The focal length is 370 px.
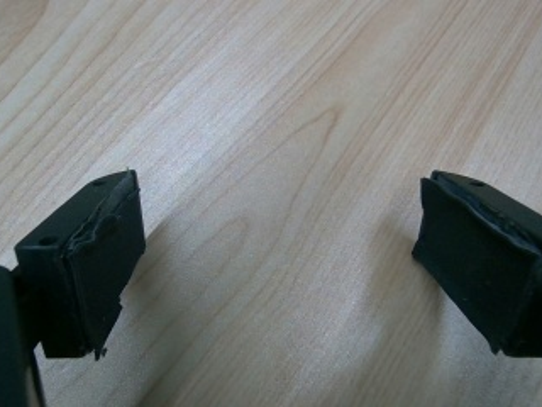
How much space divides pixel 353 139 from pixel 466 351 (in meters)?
0.066

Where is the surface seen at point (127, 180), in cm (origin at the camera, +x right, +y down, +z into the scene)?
(-3.3, -0.5, 8.3)

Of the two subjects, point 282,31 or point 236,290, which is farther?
point 282,31

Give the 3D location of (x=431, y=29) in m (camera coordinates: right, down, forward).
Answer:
(0.060, -0.065, 0.140)

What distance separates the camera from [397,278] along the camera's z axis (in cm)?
9.9

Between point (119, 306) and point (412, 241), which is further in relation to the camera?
point (412, 241)

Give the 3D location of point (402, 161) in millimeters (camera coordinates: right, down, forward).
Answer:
(40, -13, 115)

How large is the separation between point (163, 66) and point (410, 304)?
109 millimetres

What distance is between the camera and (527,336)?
67 millimetres

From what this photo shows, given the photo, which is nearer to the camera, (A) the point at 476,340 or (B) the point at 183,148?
(A) the point at 476,340

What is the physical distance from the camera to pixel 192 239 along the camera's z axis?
0.333 feet

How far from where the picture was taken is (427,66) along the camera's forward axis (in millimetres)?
131

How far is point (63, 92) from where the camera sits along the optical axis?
121 millimetres

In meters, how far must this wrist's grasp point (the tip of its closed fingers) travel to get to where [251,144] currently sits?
0.023

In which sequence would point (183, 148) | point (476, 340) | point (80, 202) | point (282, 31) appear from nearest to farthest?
point (80, 202)
point (476, 340)
point (183, 148)
point (282, 31)

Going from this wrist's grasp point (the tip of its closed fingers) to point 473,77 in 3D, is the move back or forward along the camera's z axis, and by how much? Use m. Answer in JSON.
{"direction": "forward", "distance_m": 0.019}

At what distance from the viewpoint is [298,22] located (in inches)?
5.45

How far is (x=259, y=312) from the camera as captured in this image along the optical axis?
94 millimetres

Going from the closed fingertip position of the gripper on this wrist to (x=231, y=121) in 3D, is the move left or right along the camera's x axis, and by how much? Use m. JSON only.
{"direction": "left", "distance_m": 0.018}

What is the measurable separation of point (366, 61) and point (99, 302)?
0.115 m

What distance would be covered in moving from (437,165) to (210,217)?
0.071m

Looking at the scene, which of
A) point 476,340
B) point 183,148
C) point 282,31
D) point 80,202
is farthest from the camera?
point 282,31

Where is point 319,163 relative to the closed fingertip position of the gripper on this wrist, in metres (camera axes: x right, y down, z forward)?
(0.010, -0.014, 0.001)

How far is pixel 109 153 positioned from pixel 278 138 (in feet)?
0.174

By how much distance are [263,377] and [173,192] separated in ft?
0.183

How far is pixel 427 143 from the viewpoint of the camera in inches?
4.65

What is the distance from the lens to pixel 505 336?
2.70 inches
